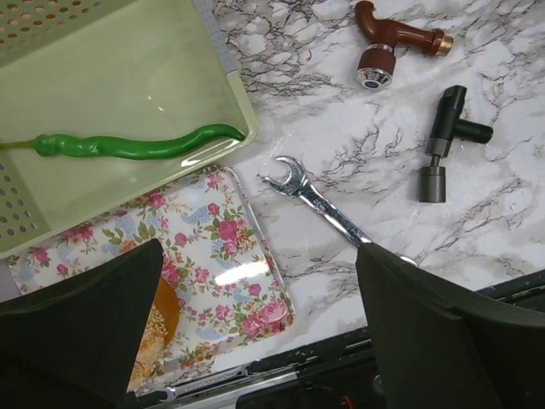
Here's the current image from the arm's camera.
Query: What distance along the pointing axis separates the jaws from the floral tray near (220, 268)?
A) 57 mm
B) 121 mm
Result: B
Query: Relative to my fingertips, how far to the side is the pale green perforated plastic basket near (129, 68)?
A) 157 mm to the right
B) 157 mm to the left
Result: B
Query: side-to-side offset of the floral tray from fingertips
A) 59 mm to the right
B) 59 mm to the left
Result: B
Query: How far must the jaws travel forward to reach the level of the pale green perforated plastic basket?
A) 433 mm
B) 280 mm
Result: B
